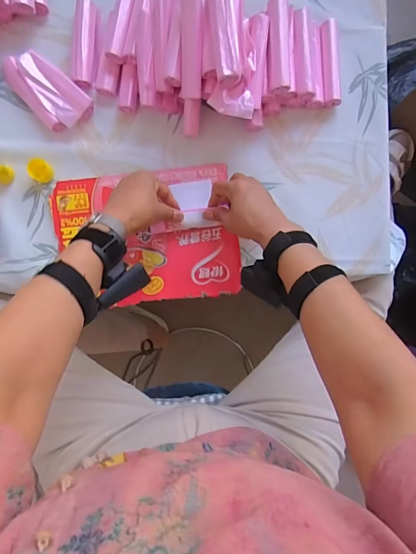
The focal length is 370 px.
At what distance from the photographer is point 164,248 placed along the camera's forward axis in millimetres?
574

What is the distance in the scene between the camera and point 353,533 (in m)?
0.251

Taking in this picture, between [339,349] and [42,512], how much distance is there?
26.7 centimetres

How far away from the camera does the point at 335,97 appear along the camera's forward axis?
1.832ft

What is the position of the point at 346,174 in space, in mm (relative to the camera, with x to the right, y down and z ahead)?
(221, -163, 587)

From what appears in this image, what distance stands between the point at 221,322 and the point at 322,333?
2.373 feet

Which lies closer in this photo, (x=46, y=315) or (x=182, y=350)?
(x=46, y=315)

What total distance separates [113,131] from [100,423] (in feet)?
1.429

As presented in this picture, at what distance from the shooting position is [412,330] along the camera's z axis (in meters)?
1.097

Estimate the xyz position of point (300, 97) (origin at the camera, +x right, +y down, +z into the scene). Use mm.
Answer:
(137, -265, 542)

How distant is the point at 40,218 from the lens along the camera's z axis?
572 mm

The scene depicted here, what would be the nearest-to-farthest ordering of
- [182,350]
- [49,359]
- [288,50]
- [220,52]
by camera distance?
[49,359]
[220,52]
[288,50]
[182,350]

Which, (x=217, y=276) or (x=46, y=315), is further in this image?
(x=217, y=276)

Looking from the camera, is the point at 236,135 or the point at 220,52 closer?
the point at 220,52

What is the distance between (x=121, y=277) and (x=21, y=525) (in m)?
0.253

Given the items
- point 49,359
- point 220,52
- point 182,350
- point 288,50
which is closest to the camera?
point 49,359

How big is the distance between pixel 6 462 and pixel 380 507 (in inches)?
10.22

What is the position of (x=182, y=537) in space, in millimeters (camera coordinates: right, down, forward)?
(-16, 165, 232)

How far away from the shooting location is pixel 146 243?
1.880 feet

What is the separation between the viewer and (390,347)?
1.045ft

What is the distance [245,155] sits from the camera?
581 mm

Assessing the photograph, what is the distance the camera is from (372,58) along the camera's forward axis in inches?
22.81

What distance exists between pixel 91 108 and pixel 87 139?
47 mm
